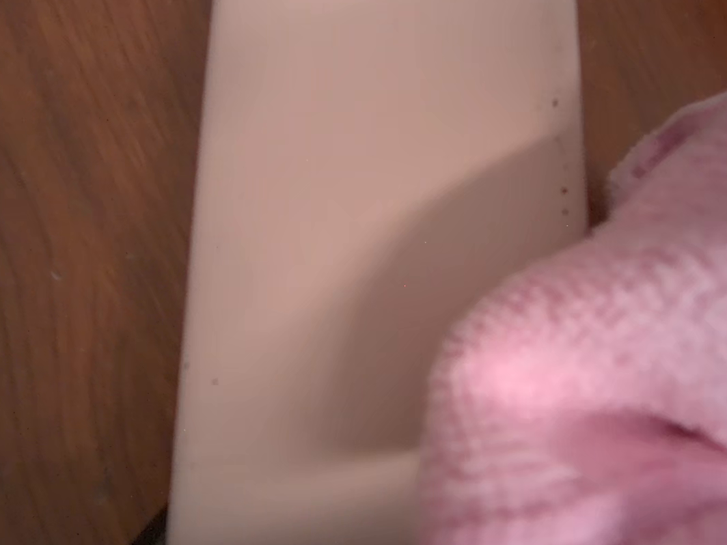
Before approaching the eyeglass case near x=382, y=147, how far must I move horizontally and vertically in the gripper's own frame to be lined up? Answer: left: 2 mm, up: 61 mm
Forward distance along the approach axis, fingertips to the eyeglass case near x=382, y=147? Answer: 18 mm
